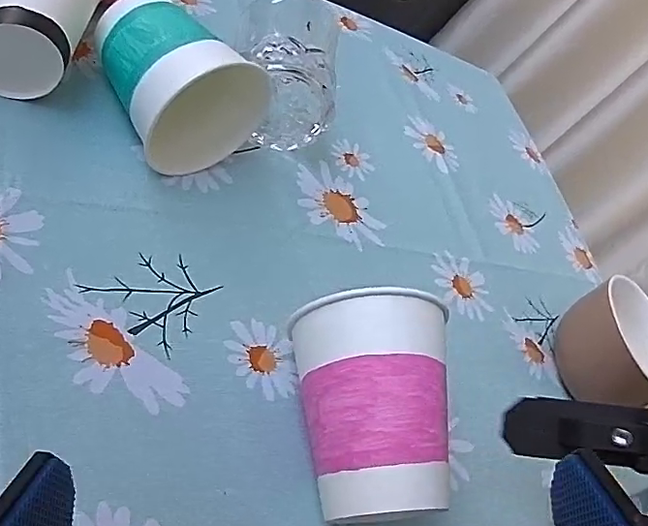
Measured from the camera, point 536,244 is 51 cm away.
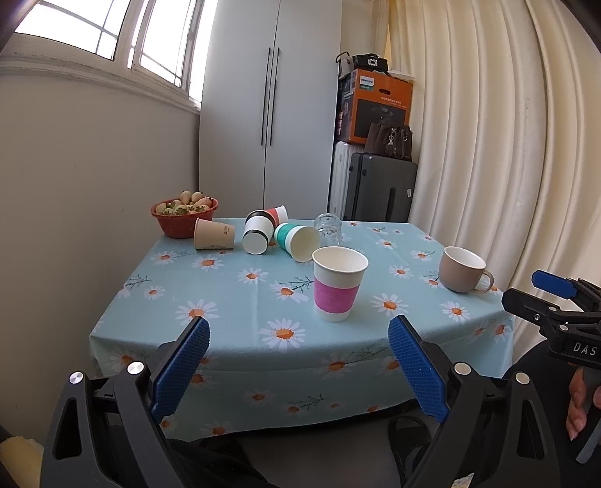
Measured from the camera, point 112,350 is 24 cm away.
